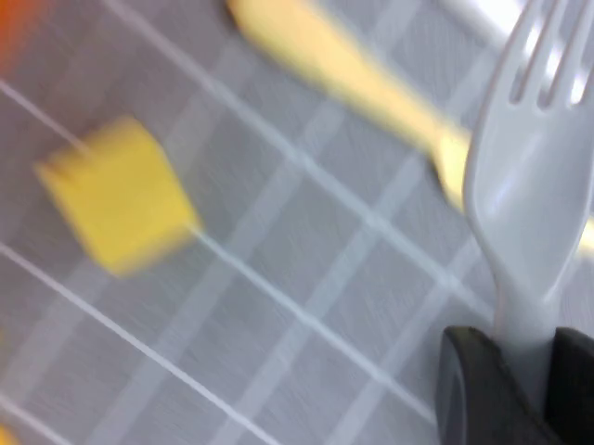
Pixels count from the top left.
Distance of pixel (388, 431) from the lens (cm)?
27.1 cm
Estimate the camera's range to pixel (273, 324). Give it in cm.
27.0 cm
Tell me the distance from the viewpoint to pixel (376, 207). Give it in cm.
27.5 cm
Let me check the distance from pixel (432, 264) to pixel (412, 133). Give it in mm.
65 mm
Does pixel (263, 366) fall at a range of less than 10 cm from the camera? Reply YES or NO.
NO
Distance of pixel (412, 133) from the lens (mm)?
277 mm
